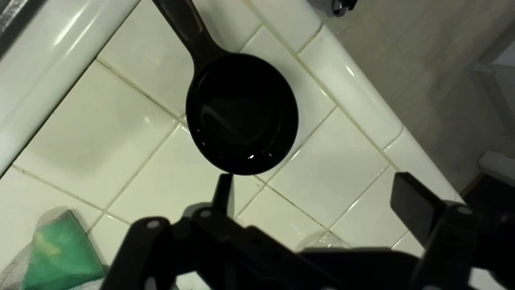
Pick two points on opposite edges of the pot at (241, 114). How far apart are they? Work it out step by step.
True size: about 6.8 cm
Opposite edges: (187, 92), (274, 67)
Apparent size = sqrt((274 - 187)^2 + (92 - 67)^2) = 91 px
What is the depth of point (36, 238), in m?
0.263
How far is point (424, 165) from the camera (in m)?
0.371
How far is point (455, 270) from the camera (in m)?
0.077
